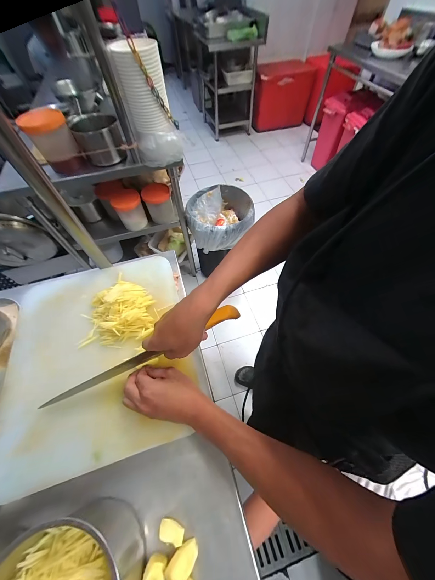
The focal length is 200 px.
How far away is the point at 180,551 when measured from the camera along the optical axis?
0.27 m

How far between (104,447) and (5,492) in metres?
0.13

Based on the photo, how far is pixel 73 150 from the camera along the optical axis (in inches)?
29.81

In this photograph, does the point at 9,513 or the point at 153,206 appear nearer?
the point at 9,513

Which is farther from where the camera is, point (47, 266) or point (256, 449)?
point (47, 266)

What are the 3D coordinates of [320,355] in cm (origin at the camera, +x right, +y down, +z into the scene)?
(10.5, 6.7, 20.7)

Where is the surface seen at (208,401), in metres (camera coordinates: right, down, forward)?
(-0.014, 0.171, 0.314)

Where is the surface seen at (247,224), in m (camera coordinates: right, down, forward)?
(0.159, -0.347, 1.087)

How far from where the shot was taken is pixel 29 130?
0.69 meters

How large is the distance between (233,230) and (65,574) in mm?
1076

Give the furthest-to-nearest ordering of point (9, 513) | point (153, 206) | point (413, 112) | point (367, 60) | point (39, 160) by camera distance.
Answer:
point (367, 60) → point (153, 206) → point (39, 160) → point (9, 513) → point (413, 112)

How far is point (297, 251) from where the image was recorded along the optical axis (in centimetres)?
26.7

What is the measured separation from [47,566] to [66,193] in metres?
1.27

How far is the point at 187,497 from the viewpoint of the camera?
0.31m

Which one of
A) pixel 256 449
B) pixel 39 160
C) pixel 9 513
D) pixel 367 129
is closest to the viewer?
pixel 367 129

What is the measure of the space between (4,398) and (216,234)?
36.28 inches

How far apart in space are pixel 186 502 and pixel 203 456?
2.36 inches

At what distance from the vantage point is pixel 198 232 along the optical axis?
1060mm

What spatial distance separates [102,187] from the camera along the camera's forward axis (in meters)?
1.03

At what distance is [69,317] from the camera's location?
449mm

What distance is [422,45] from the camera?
139.3 cm

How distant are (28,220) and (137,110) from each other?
67.2cm

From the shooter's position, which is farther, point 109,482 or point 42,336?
point 42,336
